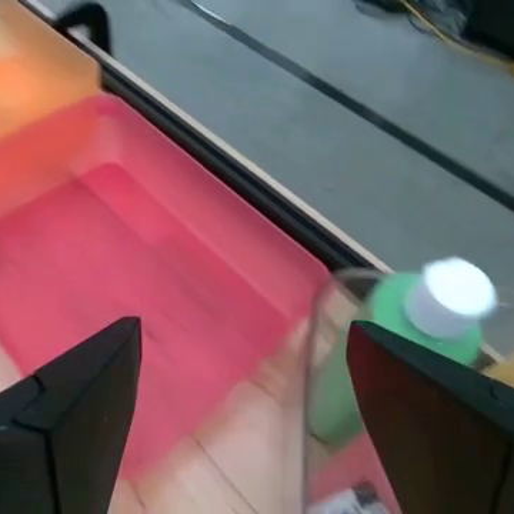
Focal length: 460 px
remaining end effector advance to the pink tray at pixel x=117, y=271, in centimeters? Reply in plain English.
24.9 cm from the fingertips.

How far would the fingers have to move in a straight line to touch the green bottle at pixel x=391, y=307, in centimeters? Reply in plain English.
11.9 cm away.

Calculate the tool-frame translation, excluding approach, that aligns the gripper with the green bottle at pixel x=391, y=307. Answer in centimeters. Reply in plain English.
Move 7.2 cm to the right and 3.6 cm down.

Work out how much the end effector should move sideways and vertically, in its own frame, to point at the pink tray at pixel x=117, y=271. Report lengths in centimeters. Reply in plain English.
The sideways and vertical offset from the gripper's axis to the pink tray at pixel x=117, y=271 is 8.0 cm to the left and 8.4 cm down.

